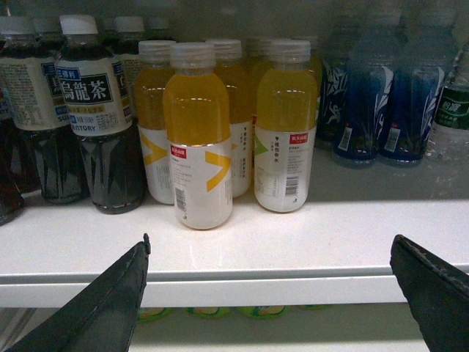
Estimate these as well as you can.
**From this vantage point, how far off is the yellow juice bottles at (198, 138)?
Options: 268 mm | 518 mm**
268 mm

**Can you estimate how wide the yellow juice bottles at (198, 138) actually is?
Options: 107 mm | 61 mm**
61 mm

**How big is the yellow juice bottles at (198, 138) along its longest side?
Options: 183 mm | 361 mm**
183 mm

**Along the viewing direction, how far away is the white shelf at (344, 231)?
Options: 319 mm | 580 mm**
319 mm

